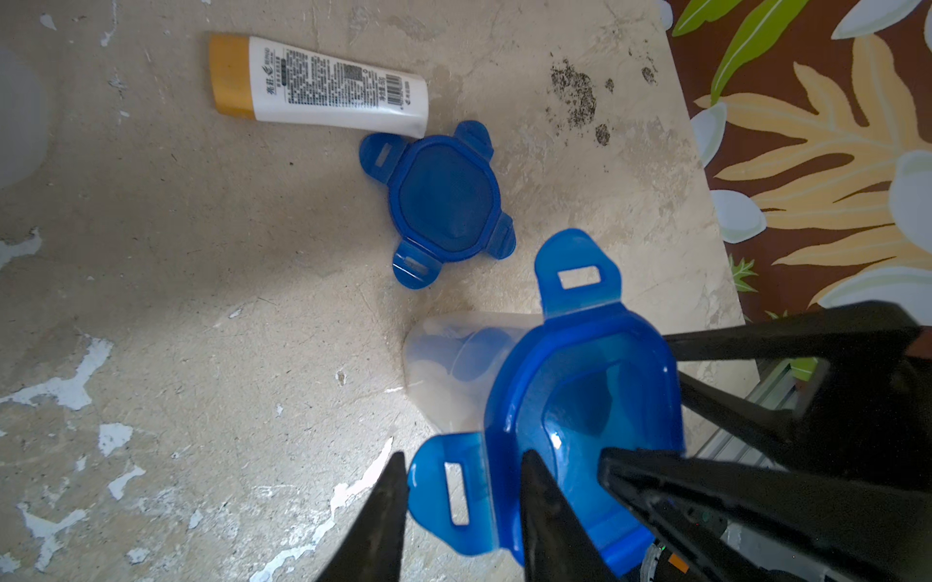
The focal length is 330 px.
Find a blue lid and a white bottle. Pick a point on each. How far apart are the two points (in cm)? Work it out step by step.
Blue lid: pixel (444, 201), depth ~ 23.7 cm
White bottle: pixel (273, 81), depth ~ 17.9 cm
Offset across the image ~ 10.2 cm
Depth offset = 23.7 - 17.9 = 5.8 cm
Total distance = sqrt(offset across the image**2 + depth offset**2) = sqrt(10.2**2 + 5.8**2) = 11.7 cm
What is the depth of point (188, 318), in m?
0.18
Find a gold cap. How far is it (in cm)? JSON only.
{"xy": [228, 45], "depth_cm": 17.4}
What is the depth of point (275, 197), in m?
0.20
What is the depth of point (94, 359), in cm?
16.6
